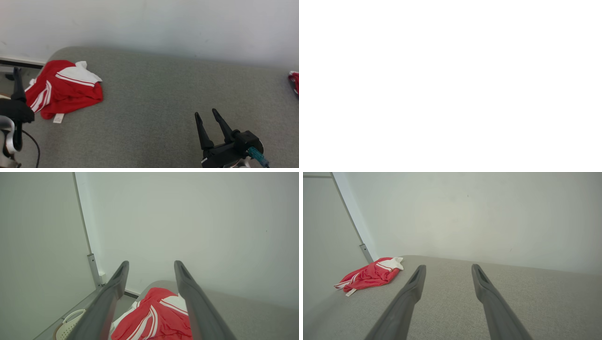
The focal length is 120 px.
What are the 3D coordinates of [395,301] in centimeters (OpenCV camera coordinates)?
(-3.7, 2.4, 7.3)

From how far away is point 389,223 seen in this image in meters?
0.816

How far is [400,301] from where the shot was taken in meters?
0.074

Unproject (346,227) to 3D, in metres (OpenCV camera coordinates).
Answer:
(-0.834, -0.287, 0.860)

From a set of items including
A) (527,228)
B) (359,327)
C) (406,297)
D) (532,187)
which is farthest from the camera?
(527,228)

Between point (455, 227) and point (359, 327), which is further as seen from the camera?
point (455, 227)

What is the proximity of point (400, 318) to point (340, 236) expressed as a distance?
1151 mm

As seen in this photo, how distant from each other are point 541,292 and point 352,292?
56.2 centimetres

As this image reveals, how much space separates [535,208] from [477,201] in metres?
0.222

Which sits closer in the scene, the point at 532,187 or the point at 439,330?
the point at 439,330

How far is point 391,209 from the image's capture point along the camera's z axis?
74.4cm

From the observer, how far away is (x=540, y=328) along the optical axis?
18.8 centimetres

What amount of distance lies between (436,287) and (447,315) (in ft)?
0.334

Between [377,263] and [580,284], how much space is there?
0.669 metres

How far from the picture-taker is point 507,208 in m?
0.448

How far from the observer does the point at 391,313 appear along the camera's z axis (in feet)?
0.213

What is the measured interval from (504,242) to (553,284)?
0.277 meters

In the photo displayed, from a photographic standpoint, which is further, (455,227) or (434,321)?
(455,227)

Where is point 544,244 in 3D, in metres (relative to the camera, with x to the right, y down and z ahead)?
(0.361, -0.079, 0.441)

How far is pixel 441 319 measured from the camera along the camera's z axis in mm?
234

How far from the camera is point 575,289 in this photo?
0.814 ft

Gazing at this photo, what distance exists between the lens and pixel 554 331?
0.591 feet

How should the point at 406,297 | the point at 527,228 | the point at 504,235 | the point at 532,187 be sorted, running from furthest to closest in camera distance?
the point at 504,235 → the point at 527,228 → the point at 532,187 → the point at 406,297
